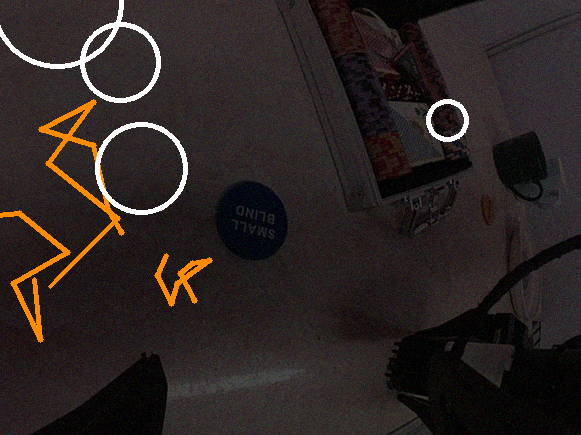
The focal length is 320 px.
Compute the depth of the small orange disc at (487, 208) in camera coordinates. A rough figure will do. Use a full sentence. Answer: Relative to the camera, the small orange disc at (487, 208) sits at a depth of 17 in.
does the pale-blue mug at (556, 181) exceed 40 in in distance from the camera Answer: no
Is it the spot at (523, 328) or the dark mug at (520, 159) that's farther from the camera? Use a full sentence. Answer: Out of the spot at (523, 328) and the dark mug at (520, 159), the one further from the camera is the dark mug at (520, 159).
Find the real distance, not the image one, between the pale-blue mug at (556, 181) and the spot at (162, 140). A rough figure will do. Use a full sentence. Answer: The pale-blue mug at (556, 181) and the spot at (162, 140) sit about 24 in from each other.
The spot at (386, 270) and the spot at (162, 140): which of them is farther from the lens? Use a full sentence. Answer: Ranking the spot at (386, 270) and the spot at (162, 140) by depth, the farther comes out as the spot at (386, 270).
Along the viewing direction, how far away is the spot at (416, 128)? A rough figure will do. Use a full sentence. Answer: In camera coordinates, the spot at (416, 128) has a depth of 11 in.
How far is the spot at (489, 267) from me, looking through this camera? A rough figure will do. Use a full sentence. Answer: The distance from the camera to the spot at (489, 267) comes out to 16 in.
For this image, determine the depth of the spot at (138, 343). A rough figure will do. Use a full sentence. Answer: The depth of the spot at (138, 343) is 6 in.
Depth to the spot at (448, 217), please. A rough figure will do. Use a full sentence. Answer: From the viewpoint of this photo, the spot at (448, 217) is 14 in away.
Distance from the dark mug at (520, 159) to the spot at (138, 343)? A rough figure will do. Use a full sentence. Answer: The segment joining the spot at (138, 343) and the dark mug at (520, 159) has a length of 23 in.
